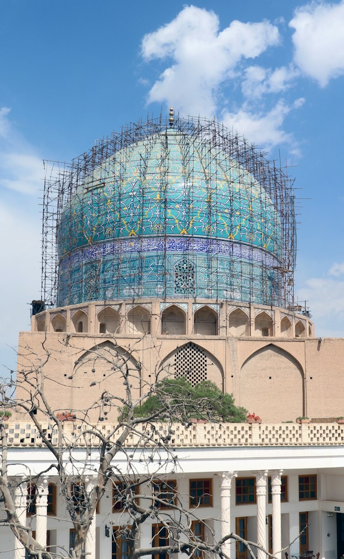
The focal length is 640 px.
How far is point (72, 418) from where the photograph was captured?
39.4ft

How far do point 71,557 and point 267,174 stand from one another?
3627 centimetres

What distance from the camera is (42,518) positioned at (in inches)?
629

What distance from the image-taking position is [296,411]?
109ft

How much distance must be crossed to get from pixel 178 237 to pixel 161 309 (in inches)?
178

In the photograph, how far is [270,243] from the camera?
3984 cm

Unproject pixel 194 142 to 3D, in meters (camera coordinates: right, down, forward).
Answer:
(1.39, -8.55, 40.80)

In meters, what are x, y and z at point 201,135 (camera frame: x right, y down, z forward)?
(1.90, -9.28, 42.44)

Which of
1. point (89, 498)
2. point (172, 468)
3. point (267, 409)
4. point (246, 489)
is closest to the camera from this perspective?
point (89, 498)

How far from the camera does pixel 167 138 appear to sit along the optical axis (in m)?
40.7

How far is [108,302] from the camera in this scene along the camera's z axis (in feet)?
117

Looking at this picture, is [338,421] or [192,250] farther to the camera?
[192,250]

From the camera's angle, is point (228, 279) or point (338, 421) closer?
point (338, 421)

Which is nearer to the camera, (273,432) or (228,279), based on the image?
(273,432)

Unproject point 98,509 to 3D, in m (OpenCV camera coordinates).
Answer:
(-2.18, 6.77, 18.63)

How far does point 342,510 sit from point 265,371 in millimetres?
12480

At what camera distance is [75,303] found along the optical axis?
38302 mm

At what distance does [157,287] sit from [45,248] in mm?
10283

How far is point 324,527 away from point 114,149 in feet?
92.5

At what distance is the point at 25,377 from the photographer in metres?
10.8

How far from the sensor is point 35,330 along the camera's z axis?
39605 millimetres

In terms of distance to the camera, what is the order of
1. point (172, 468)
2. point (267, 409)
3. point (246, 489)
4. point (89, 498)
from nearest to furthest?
point (89, 498)
point (172, 468)
point (246, 489)
point (267, 409)

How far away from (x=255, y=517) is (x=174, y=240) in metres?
18.8
